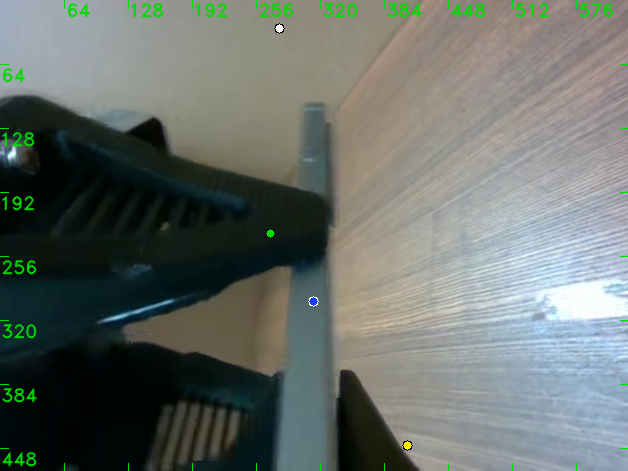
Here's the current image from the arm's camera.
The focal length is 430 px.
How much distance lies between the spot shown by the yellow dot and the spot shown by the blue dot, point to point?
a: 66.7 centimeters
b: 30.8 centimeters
b: 30.8 centimeters

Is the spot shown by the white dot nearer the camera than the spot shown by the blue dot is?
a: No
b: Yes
a: No

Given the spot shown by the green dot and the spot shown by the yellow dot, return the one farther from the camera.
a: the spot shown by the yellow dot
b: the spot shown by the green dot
a: the spot shown by the yellow dot

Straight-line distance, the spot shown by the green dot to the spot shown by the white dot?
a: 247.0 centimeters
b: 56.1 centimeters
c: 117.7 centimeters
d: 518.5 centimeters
b: 56.1 centimeters

